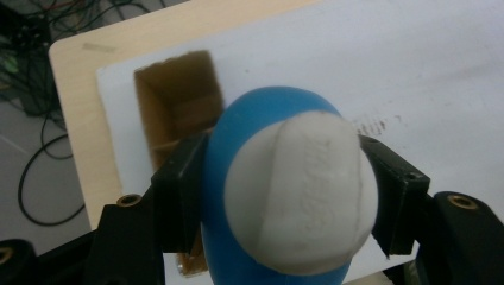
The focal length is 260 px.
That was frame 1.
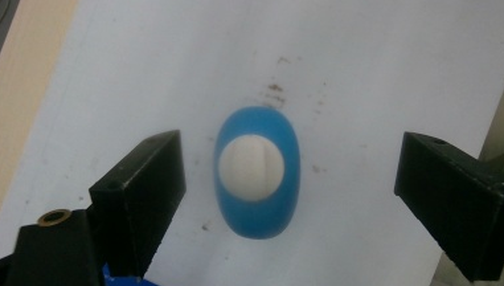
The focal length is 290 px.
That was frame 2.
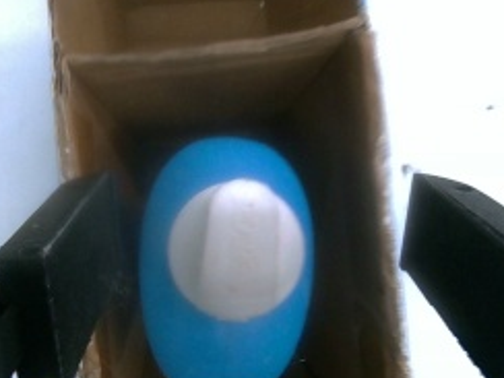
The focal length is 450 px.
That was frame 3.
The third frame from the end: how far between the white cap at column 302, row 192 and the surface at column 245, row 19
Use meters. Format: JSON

{"estimate_m": 0.510}

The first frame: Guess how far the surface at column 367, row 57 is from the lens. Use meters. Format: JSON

{"estimate_m": 0.480}

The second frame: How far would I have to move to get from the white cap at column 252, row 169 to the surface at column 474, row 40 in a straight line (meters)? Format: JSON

{"estimate_m": 0.325}

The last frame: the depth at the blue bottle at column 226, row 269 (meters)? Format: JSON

{"estimate_m": 0.096}

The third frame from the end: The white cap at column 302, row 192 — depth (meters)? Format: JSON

{"estimate_m": 0.060}

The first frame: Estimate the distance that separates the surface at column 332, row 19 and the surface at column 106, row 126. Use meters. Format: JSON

{"estimate_m": 0.471}

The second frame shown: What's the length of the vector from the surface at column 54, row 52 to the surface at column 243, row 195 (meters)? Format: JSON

{"estimate_m": 0.364}

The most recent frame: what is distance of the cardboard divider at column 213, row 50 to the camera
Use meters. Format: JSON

{"estimate_m": 0.139}

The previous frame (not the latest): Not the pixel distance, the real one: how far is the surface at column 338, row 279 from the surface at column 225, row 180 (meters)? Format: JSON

{"estimate_m": 0.246}

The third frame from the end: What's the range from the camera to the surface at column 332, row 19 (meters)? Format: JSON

{"estimate_m": 0.490}

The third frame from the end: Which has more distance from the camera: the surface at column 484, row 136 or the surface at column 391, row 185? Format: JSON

{"estimate": "surface at column 484, row 136"}

